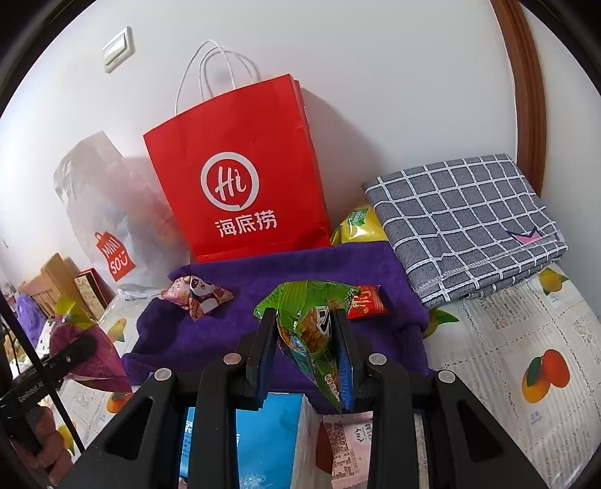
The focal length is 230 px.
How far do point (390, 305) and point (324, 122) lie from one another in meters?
0.292

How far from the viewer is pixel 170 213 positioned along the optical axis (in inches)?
14.45

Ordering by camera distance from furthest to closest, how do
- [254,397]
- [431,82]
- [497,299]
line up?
1. [431,82]
2. [497,299]
3. [254,397]

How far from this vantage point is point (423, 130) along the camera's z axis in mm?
320

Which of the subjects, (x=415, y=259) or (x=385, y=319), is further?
(x=415, y=259)

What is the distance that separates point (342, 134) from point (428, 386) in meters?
0.371

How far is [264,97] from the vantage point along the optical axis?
0.223 metres

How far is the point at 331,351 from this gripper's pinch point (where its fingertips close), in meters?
0.035

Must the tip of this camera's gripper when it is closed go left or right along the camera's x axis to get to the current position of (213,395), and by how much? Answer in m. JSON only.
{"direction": "left", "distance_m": 0.027}

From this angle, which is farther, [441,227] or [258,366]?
[441,227]

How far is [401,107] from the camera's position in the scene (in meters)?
0.303

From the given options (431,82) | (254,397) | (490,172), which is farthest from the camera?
(490,172)

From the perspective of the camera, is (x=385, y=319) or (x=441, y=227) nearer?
(x=385, y=319)

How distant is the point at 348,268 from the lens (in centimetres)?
30.6

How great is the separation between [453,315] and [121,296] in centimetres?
60.1

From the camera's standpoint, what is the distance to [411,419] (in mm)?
44

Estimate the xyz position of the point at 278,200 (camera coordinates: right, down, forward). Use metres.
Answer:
(-0.035, -0.073, 0.296)

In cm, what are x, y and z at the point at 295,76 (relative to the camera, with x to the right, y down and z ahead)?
(-1.6, -28.3, 28.5)

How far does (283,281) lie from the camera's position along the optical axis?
12.96 inches

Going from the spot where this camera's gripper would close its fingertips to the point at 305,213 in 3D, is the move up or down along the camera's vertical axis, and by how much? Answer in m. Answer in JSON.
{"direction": "up", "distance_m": 0.093}

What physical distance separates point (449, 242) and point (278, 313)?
26.1 cm

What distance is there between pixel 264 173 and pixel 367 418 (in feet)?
0.935

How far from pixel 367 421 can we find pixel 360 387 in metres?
0.123

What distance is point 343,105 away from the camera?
31.1 cm

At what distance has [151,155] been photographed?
0.259m

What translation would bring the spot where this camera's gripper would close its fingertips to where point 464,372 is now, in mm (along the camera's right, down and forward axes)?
(148, 72, 30)

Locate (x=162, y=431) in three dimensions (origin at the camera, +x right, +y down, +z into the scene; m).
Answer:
(-0.037, 0.045, 0.038)
